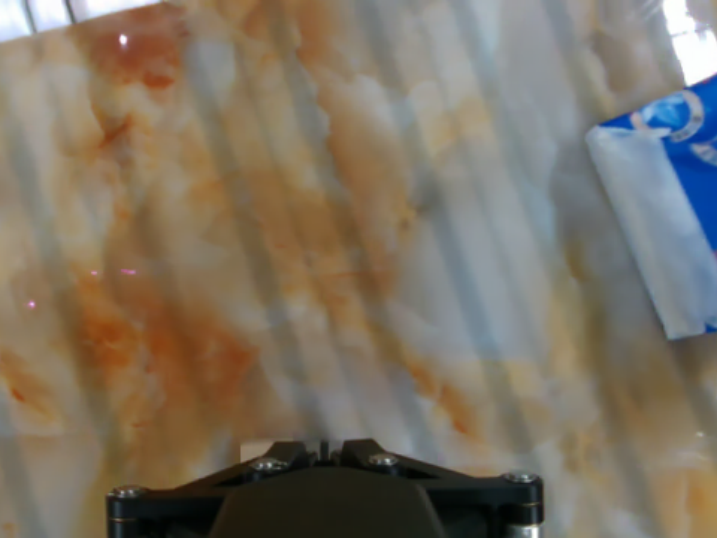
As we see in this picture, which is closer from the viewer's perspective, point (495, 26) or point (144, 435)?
point (144, 435)

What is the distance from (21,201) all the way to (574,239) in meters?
0.23

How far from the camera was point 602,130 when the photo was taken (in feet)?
0.95

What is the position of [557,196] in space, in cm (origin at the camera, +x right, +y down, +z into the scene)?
(8.7, -3.1, 29.8)

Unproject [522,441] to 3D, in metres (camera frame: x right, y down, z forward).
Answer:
(0.069, 0.073, 0.287)

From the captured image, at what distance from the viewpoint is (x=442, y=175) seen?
295mm

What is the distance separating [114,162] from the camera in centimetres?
28.2

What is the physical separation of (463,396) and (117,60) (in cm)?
20.5

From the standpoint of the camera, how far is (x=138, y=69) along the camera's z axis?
28.7 centimetres

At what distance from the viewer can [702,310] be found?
0.873 ft

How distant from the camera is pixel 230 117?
0.947ft

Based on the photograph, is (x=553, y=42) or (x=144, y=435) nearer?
(x=144, y=435)

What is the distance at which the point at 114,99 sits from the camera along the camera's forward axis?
0.28 m

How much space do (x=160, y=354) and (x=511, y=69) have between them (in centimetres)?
19.5

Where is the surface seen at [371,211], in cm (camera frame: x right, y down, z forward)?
(0.5, -2.5, 29.1)

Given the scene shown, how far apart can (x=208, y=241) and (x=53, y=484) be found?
0.382 feet

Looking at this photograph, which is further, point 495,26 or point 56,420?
point 495,26

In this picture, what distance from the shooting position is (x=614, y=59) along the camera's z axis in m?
0.31

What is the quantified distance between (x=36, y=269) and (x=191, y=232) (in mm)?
65

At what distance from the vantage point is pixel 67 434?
0.27 meters

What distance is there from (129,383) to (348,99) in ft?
0.50
